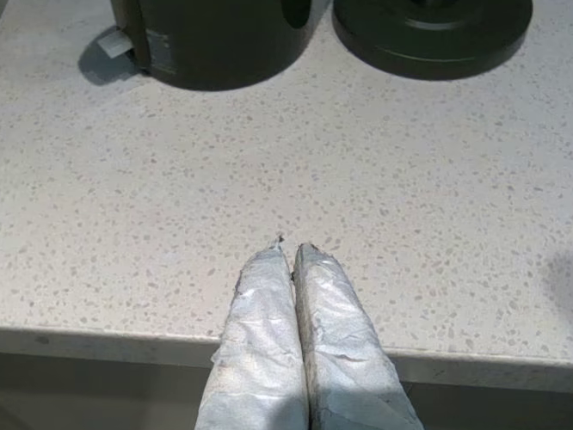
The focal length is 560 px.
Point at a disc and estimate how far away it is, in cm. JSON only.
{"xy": [433, 20], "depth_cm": 38.4}
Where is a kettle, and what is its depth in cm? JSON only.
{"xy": [214, 28], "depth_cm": 34.2}
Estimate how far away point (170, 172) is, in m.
0.367
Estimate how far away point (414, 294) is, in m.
0.305
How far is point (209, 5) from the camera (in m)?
0.323
